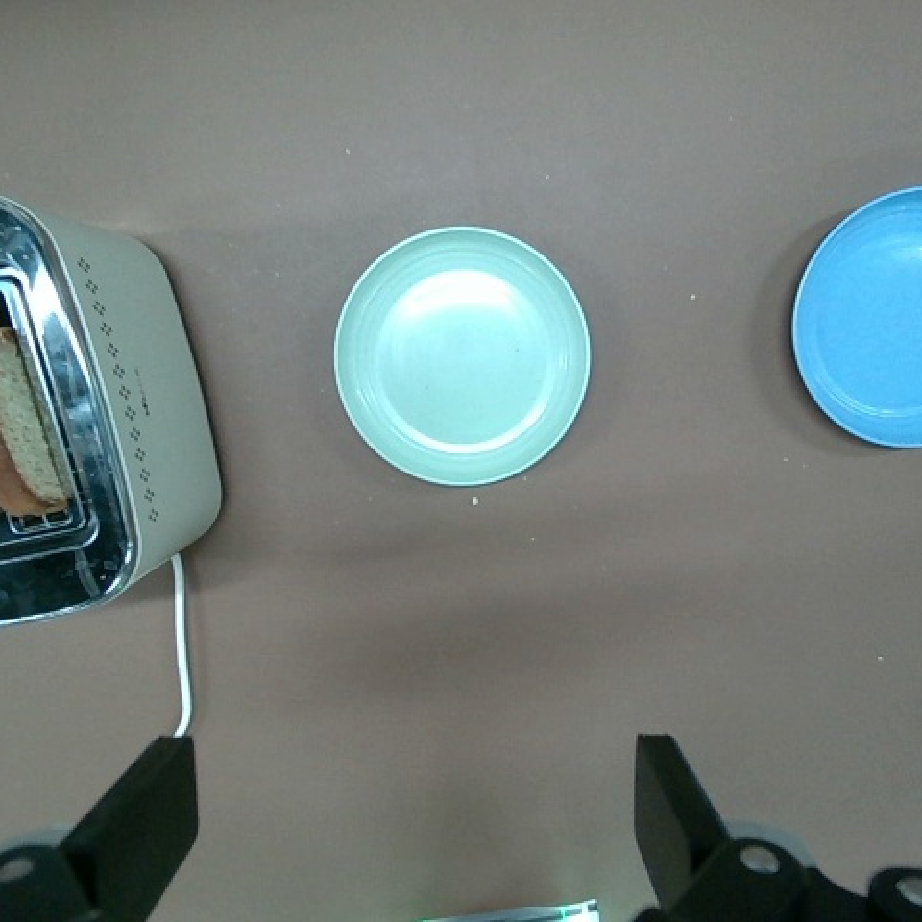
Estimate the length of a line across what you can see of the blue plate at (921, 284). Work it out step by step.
Physical size ~ 19.5 cm
Opposite edges: (921, 189), (921, 444)
Size in pixels = 444 - 189 = 255 px
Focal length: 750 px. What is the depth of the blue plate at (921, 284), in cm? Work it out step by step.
Depth = focal length * physical size / size in pixels = 750 * 19.5 / 255 = 57.4 cm
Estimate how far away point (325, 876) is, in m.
0.68
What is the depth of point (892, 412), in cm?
59.4
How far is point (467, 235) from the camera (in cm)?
56.1
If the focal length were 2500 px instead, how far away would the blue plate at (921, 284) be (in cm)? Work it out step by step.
Depth = focal length * physical size / size in pixels = 2500 * 19.5 / 255 = 191.2 cm
